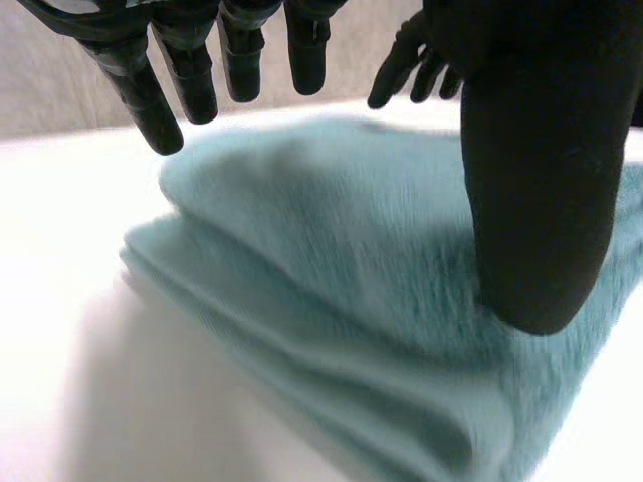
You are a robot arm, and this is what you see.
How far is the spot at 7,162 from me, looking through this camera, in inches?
18.6 in
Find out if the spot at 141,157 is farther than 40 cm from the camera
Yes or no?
yes
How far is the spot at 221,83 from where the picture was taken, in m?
0.665 m
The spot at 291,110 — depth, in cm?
73.9 cm
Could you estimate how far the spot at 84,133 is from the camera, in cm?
57.2 cm
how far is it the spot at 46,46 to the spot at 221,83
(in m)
0.244 m
